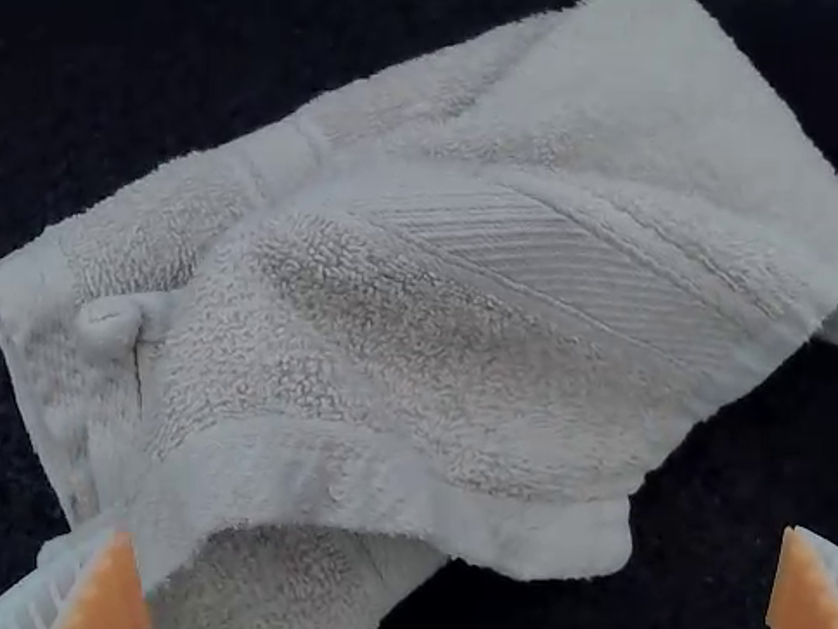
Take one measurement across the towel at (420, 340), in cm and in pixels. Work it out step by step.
Real size ≈ 12.6 cm
Endpoints: (301, 110), (545, 579)
Size in pixels = sqrt((545 - 301)^2 + (579 - 110)^2) = 529 px
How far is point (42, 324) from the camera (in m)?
0.18
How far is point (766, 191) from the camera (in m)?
0.22
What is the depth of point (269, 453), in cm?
14.4
